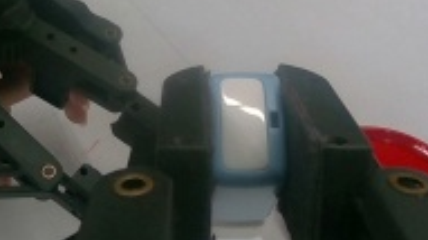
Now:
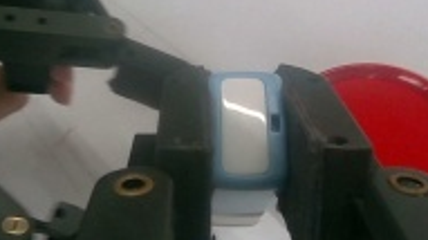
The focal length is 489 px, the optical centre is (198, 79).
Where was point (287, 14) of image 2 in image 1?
[316, 67]
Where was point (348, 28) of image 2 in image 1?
[371, 90]
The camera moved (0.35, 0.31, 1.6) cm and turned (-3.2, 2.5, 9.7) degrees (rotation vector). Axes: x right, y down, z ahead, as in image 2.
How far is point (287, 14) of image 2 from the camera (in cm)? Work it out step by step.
Match in image 1: (316, 67)
Lens distortion: small
Without the rotation = (316, 67) rotated by (3.2, -2.5, -9.7) degrees = (288, 22)
Shift in y = 22 − 14 = 8 px, too small to triangulate
Depth by eye ≈ 29.3 cm
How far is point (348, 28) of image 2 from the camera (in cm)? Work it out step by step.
Match in image 1: (371, 90)
Lens distortion: small
Without the rotation = (371, 90) rotated by (3.2, -2.5, -9.7) degrees = (345, 36)
Shift in y = 36 − 28 = 8 px, too small to triangulate
Depth by eye ≈ 27.3 cm
